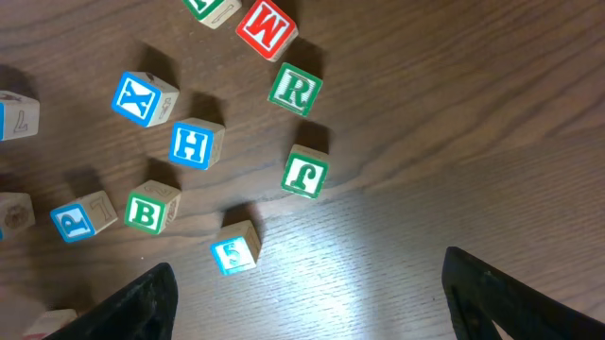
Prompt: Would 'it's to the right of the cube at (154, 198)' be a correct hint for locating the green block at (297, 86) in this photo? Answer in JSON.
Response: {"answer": "yes"}

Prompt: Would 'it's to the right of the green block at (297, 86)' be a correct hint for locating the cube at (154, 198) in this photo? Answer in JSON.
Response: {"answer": "no"}

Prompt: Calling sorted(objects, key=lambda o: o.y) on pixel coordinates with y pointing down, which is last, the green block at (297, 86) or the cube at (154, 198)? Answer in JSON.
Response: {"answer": "the cube"}

